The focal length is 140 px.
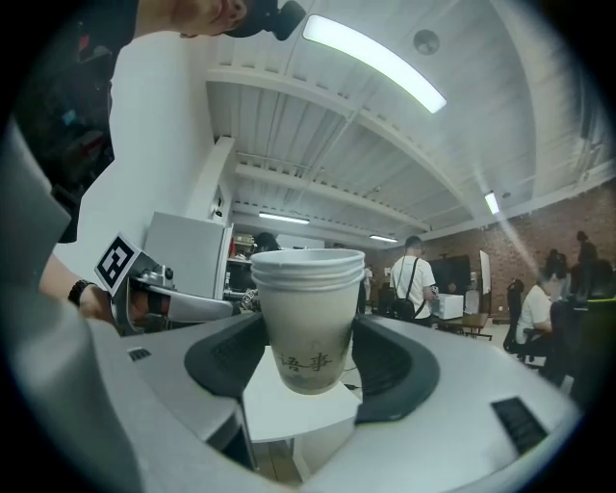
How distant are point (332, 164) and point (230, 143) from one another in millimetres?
1529

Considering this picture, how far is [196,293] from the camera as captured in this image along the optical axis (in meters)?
0.741

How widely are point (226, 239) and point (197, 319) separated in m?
0.867

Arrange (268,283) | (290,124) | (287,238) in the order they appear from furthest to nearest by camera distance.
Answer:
(287,238), (290,124), (268,283)

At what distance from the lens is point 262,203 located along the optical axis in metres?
3.552

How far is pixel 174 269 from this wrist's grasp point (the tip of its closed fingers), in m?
1.005

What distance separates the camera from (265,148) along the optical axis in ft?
6.141

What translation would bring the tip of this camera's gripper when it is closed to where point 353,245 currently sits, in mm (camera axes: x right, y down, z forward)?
(1607, 74, 4788)

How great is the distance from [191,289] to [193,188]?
1197 millimetres

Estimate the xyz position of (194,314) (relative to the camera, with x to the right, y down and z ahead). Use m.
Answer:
(-0.123, 0.079, 0.124)

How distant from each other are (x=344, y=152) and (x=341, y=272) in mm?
2282

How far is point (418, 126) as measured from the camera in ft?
3.946

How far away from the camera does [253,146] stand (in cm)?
182.9

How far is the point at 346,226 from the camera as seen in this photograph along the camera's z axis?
14.921 ft

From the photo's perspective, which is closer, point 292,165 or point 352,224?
point 292,165

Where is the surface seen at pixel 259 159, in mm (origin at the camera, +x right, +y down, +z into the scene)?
(-778, -1322, 2082)

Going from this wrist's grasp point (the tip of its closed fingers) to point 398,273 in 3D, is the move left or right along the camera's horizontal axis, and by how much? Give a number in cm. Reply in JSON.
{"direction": "right", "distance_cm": 93.0}

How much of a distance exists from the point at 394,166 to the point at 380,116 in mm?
939

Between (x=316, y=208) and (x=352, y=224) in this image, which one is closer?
(x=316, y=208)

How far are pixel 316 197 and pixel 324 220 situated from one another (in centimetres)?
126.9

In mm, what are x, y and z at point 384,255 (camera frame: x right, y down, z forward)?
(2811, 522, 4916)

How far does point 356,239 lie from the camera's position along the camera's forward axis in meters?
4.950

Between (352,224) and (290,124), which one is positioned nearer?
(290,124)

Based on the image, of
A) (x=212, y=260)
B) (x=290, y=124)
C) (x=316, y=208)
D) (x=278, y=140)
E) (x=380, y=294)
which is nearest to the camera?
(x=212, y=260)

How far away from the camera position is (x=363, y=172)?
7.317 feet

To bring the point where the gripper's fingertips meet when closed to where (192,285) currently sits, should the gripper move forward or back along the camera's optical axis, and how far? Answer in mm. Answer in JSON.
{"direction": "forward", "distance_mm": 627}

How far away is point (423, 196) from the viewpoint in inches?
100.38
